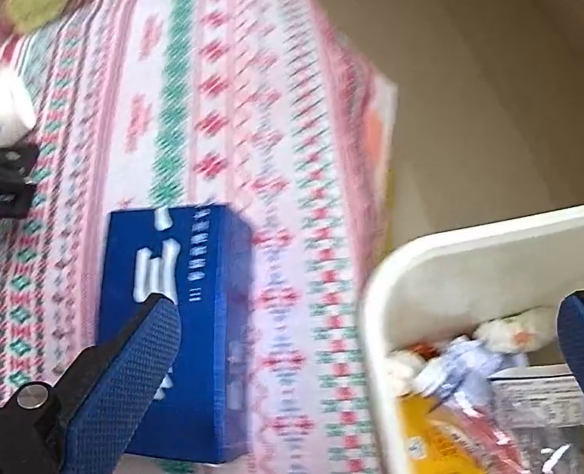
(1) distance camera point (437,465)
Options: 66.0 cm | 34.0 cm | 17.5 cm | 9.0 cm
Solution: 34.0 cm
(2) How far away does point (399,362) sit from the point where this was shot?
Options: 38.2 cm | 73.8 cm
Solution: 38.2 cm
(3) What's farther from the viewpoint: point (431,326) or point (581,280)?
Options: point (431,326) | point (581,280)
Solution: point (431,326)
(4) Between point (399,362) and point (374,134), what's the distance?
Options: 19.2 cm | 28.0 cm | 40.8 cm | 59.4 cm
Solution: 19.2 cm
